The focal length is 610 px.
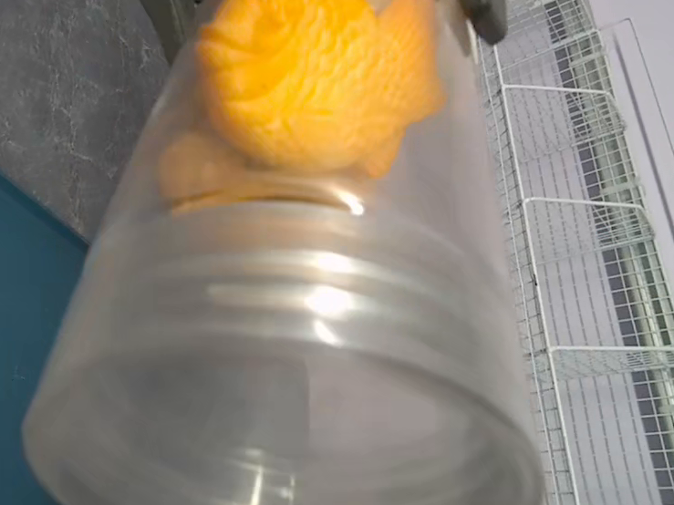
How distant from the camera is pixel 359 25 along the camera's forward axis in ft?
0.322

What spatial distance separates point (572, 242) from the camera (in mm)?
642

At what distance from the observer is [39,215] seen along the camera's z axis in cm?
45.1

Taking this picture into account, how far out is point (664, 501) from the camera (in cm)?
54.9

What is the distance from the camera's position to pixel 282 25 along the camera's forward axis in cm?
9.4

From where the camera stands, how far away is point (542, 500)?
7.9 cm

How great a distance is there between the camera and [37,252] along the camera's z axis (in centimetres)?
44.6

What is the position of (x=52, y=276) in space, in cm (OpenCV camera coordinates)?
(-22.0, 1.6, 45.6)

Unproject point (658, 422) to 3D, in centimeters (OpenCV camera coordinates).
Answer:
(27.0, 13.2, 56.6)

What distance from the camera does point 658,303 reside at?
58.9 cm

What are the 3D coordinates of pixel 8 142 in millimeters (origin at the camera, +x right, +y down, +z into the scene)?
(-252, -79, 441)

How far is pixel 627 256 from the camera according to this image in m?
0.611
